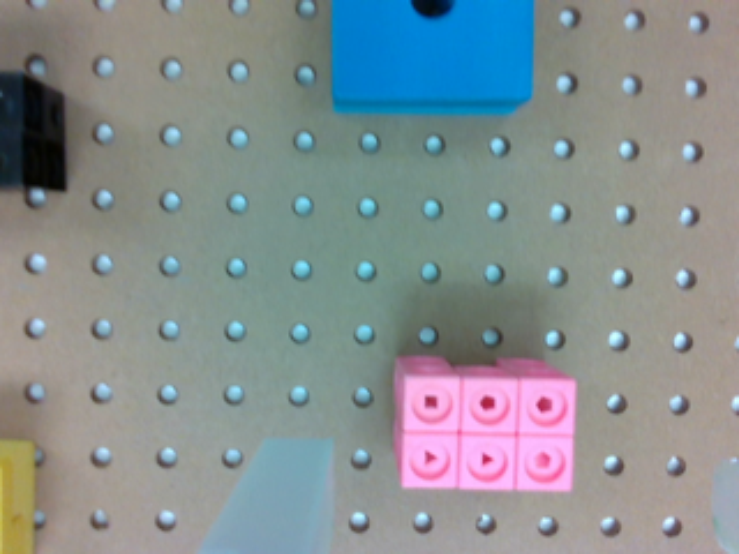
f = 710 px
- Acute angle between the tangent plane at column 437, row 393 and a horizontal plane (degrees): 16
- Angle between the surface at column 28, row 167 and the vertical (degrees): 2
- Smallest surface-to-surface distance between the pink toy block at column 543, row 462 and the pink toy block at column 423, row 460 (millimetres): 20
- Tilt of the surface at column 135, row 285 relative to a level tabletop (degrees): 0
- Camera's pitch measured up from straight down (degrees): 4
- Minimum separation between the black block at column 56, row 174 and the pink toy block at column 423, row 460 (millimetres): 151
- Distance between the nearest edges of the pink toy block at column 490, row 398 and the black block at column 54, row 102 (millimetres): 166
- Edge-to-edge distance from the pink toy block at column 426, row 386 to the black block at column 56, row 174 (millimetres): 140
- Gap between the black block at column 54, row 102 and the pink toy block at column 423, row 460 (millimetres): 161
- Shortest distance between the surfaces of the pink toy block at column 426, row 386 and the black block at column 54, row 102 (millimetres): 149
